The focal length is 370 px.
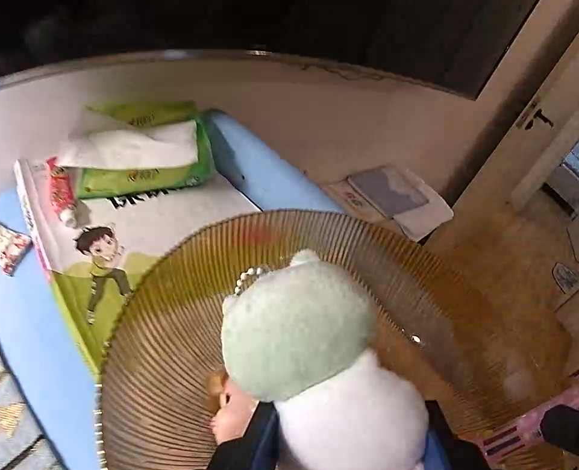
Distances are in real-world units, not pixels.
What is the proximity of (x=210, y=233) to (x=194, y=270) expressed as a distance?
2.3 centimetres

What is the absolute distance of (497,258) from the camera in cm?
197.9

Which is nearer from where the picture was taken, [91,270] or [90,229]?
[91,270]

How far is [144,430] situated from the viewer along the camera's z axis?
128mm

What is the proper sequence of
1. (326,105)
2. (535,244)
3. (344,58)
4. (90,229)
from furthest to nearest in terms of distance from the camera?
(535,244) → (326,105) → (344,58) → (90,229)

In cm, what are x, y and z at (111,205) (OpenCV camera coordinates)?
(-16.9, -3.5, 32.5)

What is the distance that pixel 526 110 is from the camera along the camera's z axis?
111.7 cm

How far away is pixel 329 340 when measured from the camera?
0.099 metres

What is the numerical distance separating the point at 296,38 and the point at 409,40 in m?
0.201

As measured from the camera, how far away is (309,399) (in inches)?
3.77

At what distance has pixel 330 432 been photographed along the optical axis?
8.8cm

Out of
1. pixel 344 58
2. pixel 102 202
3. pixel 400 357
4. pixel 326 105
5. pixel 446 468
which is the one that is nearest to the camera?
pixel 446 468

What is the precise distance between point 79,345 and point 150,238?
4.58 inches

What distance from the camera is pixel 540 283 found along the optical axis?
197.7 centimetres

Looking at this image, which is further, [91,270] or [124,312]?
[91,270]

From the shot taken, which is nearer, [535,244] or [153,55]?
[153,55]

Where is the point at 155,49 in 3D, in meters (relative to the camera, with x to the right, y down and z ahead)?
(-0.111, -0.153, 0.261)

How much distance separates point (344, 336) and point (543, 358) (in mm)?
1941

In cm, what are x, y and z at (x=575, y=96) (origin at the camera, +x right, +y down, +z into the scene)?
(122.7, -72.4, 123.5)

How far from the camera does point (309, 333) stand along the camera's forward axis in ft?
0.323

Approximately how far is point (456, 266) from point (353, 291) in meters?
1.836

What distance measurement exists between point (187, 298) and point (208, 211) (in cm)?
17.6

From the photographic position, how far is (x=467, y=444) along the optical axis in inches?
3.01
